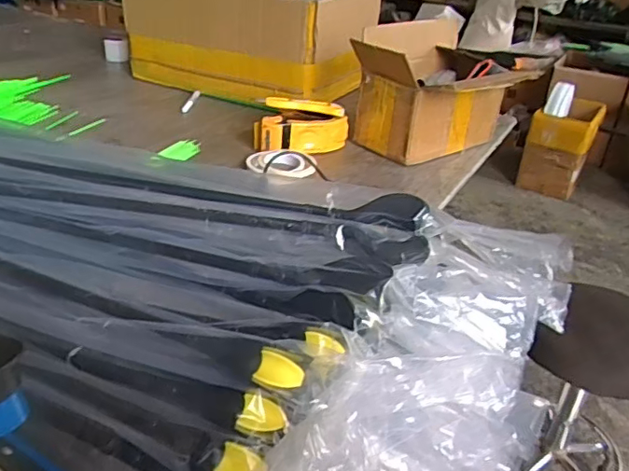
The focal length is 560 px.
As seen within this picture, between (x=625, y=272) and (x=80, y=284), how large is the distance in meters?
1.86

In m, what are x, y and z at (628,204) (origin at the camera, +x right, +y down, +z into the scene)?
(1.267, -0.124, 2.229)

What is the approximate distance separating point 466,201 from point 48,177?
6.334 ft

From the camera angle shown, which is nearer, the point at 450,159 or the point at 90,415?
the point at 90,415

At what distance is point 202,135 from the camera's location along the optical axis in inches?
39.46

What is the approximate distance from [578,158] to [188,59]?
1.69 metres

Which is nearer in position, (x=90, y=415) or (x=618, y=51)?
(x=90, y=415)

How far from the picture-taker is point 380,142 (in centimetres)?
96.9

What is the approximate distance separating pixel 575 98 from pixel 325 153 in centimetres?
184.0

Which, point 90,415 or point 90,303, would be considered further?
point 90,303

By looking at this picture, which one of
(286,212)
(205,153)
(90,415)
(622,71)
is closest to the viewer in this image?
(90,415)

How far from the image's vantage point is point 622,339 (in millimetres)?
969

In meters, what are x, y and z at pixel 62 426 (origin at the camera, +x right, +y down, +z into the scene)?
(-0.179, 0.136, 0.405)

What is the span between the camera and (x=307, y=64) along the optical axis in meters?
1.06

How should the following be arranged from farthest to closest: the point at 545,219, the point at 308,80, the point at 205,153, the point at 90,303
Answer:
the point at 545,219
the point at 308,80
the point at 205,153
the point at 90,303

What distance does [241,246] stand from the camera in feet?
1.78

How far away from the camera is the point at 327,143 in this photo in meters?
0.96

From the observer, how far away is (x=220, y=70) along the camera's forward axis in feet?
3.75

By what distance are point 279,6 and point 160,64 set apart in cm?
32.6

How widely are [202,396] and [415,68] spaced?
0.78 metres

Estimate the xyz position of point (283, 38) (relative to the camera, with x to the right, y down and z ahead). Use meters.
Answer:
(-0.059, -0.371, 1.049)

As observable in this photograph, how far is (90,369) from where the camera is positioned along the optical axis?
0.44 metres

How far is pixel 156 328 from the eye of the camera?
436mm
